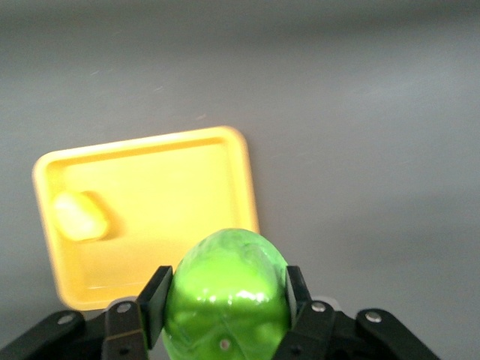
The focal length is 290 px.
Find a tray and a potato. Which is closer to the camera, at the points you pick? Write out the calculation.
Tray: pixel (194, 188), depth ~ 47.0 cm
Potato: pixel (80, 216), depth ~ 42.3 cm
Depths: 42.3 < 47.0
Closer to the camera: potato
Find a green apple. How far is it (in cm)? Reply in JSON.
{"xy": [226, 288], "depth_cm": 12.7}
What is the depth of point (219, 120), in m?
0.46
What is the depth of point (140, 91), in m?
0.46
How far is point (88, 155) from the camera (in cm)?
44.9
